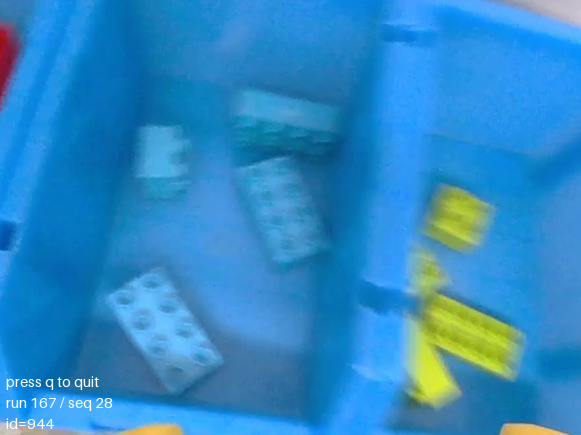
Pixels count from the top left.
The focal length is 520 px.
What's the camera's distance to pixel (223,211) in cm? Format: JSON {"value_cm": 32.8}
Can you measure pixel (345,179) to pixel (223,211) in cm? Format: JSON {"value_cm": 8.2}
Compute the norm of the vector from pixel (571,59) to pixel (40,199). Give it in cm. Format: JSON {"value_cm": 27.8}
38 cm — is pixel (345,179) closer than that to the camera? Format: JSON {"value": true}
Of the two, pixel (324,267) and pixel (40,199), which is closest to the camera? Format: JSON {"value": "pixel (40,199)"}
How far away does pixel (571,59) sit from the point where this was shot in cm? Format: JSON {"value_cm": 28.6}
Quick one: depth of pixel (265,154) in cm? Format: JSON {"value_cm": 34.4}
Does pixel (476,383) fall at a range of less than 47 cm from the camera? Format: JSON {"value": true}
